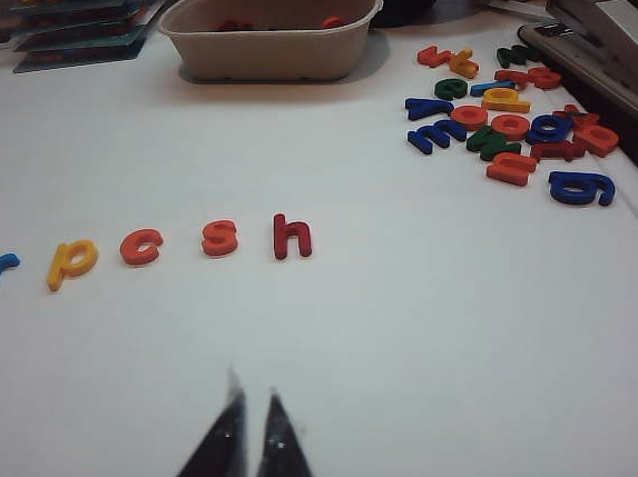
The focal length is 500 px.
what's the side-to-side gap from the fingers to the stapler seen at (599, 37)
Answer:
The TCP must translate sideways to align with the stapler seen at (599, 37), by 211 mm right.
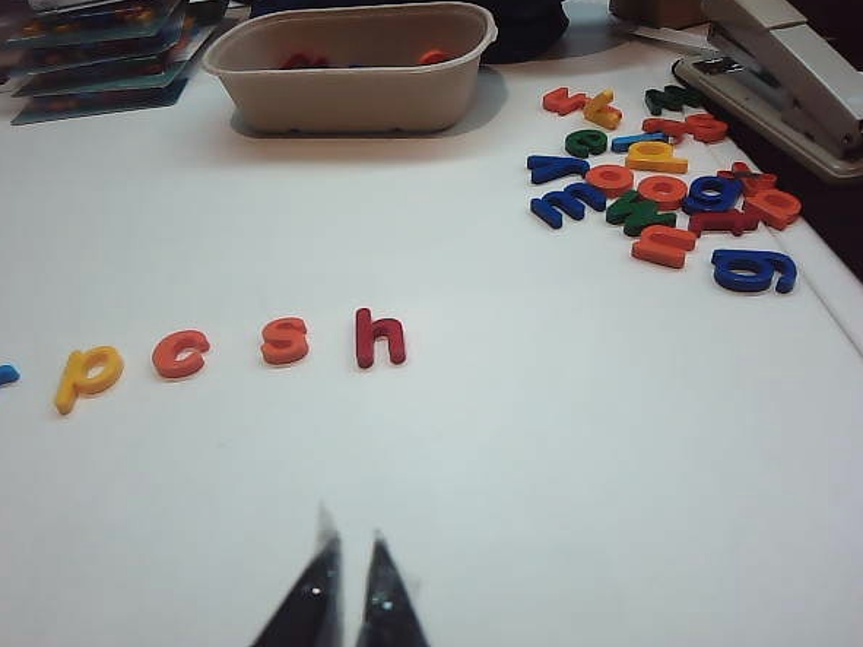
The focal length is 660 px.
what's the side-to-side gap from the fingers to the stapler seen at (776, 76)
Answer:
The TCP must translate sideways to align with the stapler seen at (776, 76), by 199 mm right.
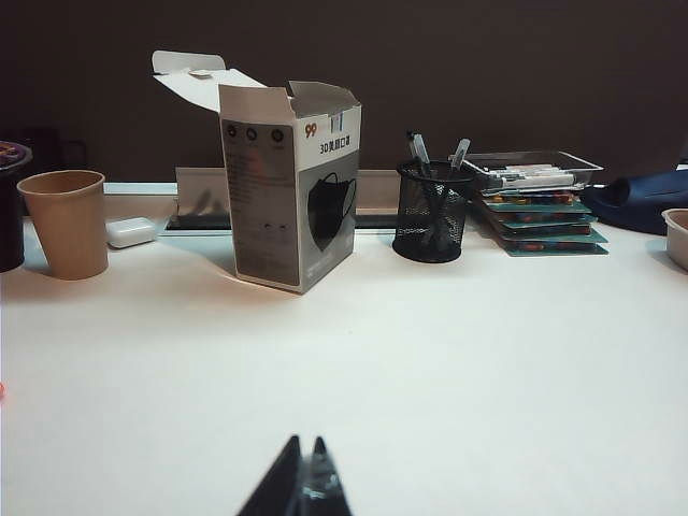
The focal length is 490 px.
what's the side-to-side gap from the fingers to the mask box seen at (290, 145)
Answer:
The TCP must translate sideways to align with the mask box seen at (290, 145), by 48 mm left.
